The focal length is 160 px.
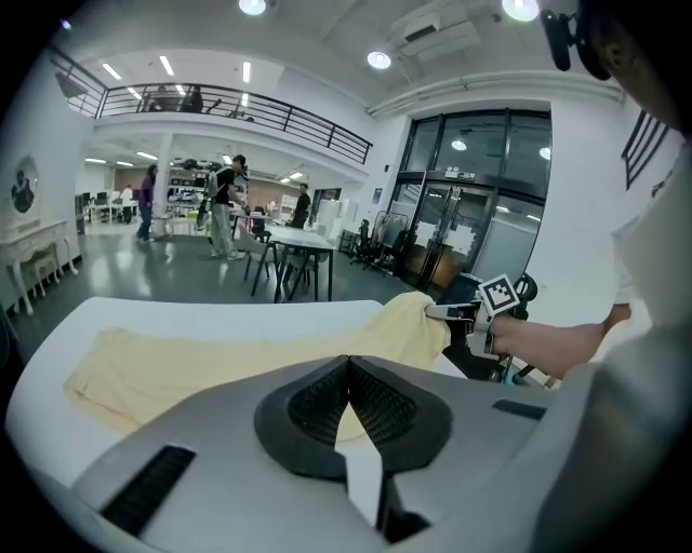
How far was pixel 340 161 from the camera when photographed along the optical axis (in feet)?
13.601

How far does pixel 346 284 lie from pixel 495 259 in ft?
9.263

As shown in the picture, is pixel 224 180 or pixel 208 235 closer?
pixel 224 180

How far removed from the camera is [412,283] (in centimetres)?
381.0

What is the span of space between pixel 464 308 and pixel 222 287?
2.276 m

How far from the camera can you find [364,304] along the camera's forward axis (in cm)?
72.2

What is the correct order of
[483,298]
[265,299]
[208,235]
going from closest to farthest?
[483,298] → [265,299] → [208,235]

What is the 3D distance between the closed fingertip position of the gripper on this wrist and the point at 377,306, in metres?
0.651

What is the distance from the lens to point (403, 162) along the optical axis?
3.970 m

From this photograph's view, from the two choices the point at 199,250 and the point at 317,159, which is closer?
the point at 199,250

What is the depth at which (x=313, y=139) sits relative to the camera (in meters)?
3.682

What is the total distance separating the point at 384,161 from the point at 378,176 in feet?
1.580

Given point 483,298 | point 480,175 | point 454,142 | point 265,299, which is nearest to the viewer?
point 483,298

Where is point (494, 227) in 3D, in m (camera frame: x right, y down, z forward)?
(2.739, -0.904, 2.364)

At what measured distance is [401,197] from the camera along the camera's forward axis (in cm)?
411.7

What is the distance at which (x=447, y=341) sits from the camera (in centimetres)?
32.1

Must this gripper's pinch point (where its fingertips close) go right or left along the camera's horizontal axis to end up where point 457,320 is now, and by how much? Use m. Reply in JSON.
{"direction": "right", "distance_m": 0.229}

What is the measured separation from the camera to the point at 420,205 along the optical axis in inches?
142.16

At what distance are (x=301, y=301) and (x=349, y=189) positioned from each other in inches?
194.19

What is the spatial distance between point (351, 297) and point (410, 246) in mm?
2262

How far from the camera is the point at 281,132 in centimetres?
305.8

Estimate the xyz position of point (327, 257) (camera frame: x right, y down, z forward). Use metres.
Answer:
(-0.239, -0.219, 1.935)

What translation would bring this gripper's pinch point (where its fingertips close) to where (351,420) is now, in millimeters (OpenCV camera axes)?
(1, 218, 137)

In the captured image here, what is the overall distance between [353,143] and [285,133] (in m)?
2.099

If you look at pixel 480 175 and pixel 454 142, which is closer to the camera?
pixel 480 175

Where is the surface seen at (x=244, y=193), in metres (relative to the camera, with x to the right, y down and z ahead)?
(-2.540, -2.045, 3.433)

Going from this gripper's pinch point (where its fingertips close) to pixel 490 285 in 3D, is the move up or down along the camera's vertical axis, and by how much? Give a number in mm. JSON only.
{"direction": "up", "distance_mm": 34}
